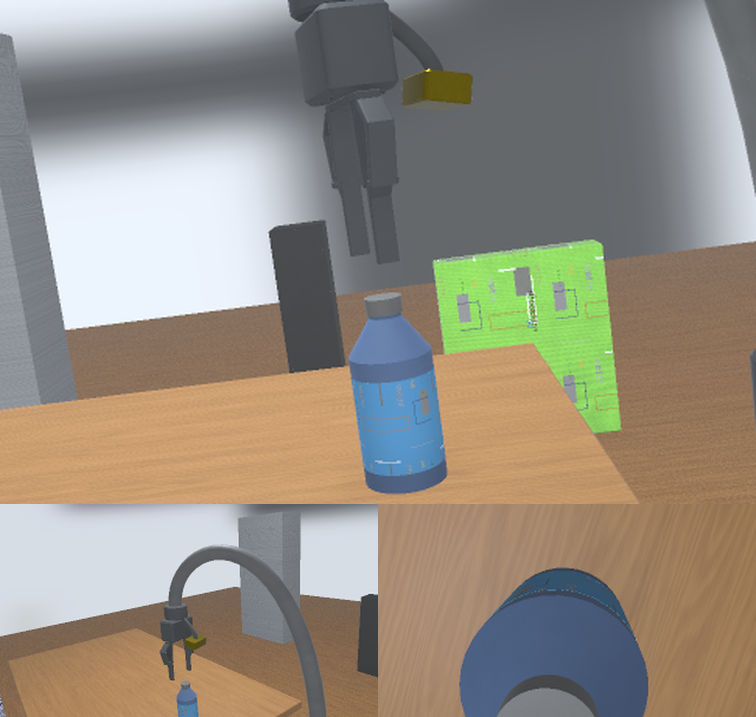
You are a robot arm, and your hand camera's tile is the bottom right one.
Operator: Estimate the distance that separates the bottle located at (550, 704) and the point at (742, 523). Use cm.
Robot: 18.3 centimetres
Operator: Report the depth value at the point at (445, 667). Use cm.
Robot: 30.3 centimetres
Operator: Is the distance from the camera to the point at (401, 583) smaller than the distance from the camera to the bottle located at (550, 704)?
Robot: no
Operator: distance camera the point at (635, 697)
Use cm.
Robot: 18.5 centimetres
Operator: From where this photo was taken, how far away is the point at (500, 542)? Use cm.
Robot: 29.1 centimetres
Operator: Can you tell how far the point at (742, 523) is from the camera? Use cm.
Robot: 28.5 centimetres
